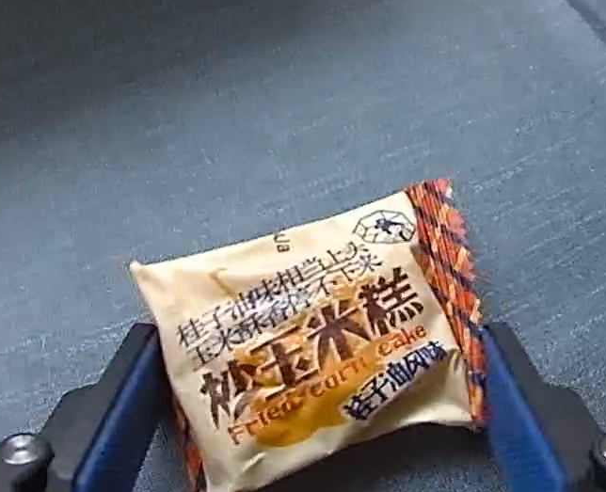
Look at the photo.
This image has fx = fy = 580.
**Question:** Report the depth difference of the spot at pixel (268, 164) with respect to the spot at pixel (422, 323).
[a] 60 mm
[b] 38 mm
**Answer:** b

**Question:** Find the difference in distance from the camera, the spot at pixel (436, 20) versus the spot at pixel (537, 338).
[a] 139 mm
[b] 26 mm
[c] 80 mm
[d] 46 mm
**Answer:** d

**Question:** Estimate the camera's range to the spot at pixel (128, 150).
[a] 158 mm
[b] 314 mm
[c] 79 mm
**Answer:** a

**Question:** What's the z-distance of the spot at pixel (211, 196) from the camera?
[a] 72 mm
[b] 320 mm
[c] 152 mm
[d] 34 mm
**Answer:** c

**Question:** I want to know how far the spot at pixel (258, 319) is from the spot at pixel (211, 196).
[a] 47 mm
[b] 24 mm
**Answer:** a

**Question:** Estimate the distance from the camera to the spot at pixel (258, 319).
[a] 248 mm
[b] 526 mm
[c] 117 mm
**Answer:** c

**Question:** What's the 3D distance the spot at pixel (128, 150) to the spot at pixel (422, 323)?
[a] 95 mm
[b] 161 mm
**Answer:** a

